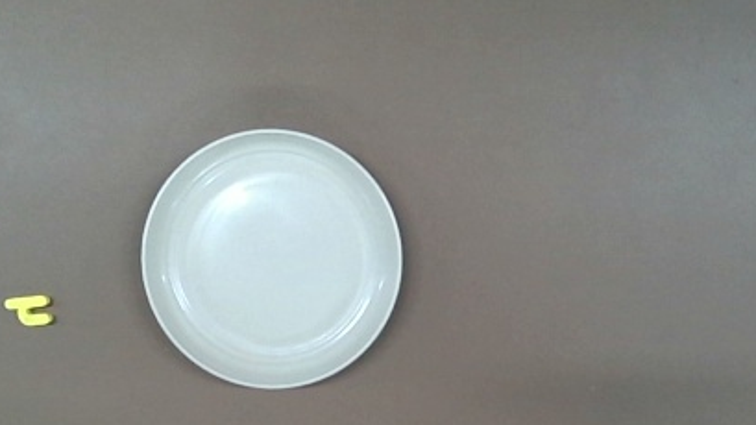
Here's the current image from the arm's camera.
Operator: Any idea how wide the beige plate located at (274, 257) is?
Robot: Roughly 20 cm.
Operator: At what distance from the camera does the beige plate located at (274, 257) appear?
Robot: Maybe 56 cm.
